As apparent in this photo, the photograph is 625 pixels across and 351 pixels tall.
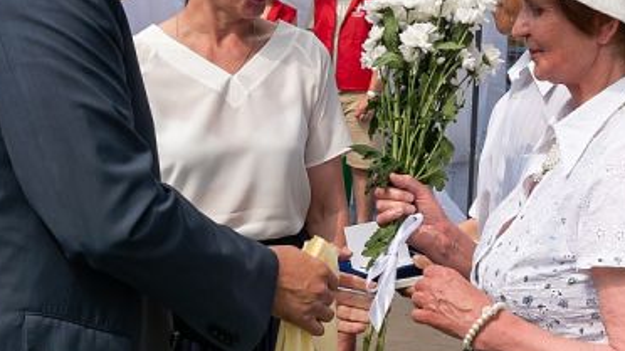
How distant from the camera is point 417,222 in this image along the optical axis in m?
3.36

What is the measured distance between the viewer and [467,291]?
9.42 ft

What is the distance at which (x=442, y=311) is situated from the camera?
2887 mm

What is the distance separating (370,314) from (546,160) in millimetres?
612

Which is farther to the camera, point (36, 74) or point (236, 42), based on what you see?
point (236, 42)

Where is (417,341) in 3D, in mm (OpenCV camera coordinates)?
(506, 803, 8434)

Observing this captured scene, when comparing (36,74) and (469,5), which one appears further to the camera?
(469,5)

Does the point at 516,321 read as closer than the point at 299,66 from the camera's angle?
Yes

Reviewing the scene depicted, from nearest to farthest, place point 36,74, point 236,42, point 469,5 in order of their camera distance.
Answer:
point 36,74, point 469,5, point 236,42

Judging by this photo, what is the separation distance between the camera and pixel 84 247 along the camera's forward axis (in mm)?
2481

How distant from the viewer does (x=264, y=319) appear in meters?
2.79

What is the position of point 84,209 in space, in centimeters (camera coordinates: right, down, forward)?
(-32, 5, 247)

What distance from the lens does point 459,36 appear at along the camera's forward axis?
3434 mm

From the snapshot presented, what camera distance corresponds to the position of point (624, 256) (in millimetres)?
2648

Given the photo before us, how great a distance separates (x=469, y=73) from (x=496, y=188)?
1.07ft

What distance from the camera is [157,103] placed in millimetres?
3943

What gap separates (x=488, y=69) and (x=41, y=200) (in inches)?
51.4

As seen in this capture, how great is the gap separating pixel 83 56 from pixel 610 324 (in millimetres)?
910

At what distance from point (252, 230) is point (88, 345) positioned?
4.54ft

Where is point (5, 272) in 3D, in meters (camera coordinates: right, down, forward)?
(-0.45, 0.14, 2.51)

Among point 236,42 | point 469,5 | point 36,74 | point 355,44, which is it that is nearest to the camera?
point 36,74

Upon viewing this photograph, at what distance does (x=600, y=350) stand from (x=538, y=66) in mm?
496

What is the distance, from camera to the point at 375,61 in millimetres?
3485
